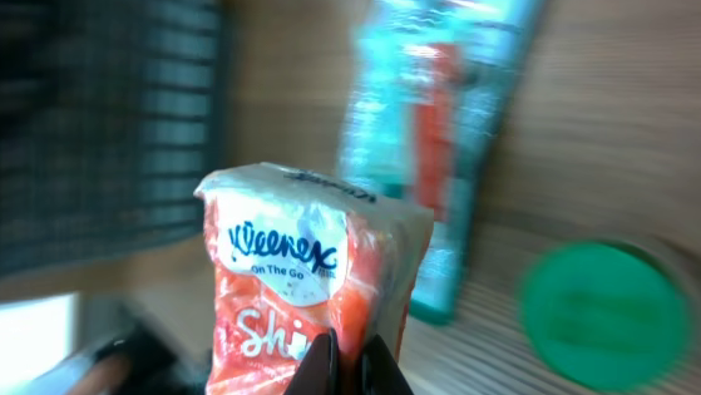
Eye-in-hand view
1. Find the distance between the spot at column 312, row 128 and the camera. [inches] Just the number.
17.3
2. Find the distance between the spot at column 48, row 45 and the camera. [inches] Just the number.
15.2
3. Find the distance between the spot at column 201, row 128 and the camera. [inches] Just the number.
20.7
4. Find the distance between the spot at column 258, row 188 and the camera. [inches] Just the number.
4.0
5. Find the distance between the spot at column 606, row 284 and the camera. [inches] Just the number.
6.8
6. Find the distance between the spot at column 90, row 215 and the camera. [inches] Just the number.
17.6
